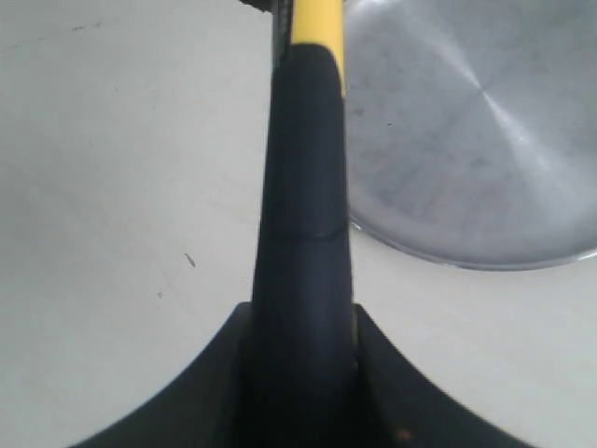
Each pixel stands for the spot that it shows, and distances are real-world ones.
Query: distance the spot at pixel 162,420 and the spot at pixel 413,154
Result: 293 mm
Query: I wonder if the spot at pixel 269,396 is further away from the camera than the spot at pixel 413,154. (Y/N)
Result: N
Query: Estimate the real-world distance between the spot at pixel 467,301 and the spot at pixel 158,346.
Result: 212 mm
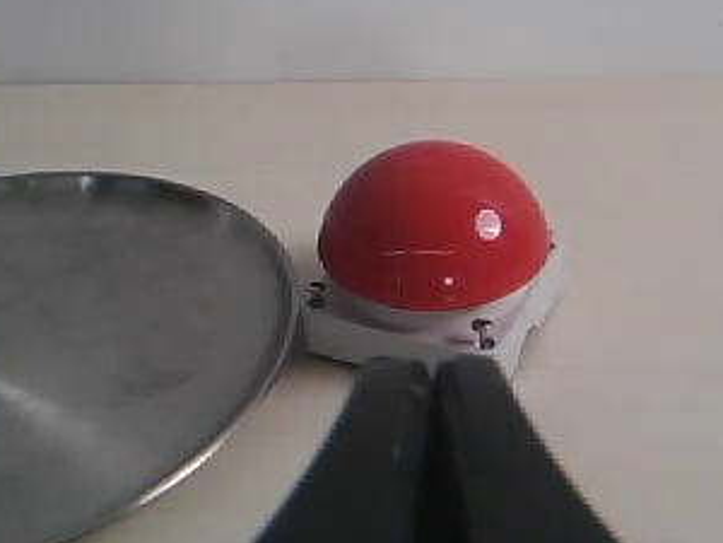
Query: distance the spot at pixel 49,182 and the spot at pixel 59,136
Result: 95 mm
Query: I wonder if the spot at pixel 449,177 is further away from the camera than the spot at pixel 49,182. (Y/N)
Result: N
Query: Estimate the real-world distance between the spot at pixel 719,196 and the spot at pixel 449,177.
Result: 185 mm
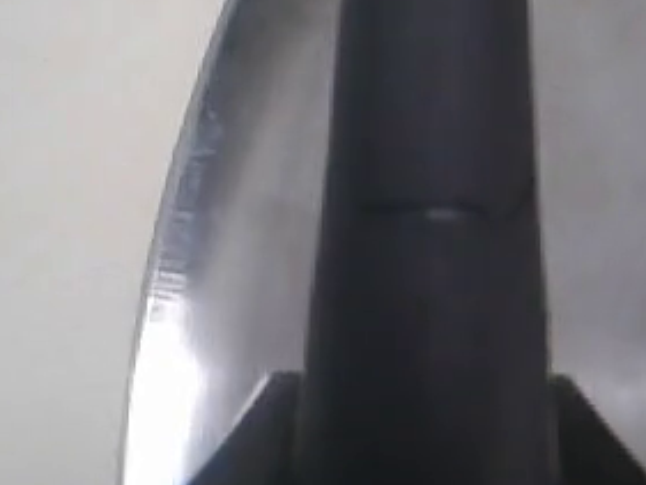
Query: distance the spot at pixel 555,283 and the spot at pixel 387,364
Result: 91 mm
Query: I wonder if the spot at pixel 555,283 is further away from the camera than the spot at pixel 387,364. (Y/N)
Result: Y
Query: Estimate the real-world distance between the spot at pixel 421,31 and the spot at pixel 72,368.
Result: 235 mm
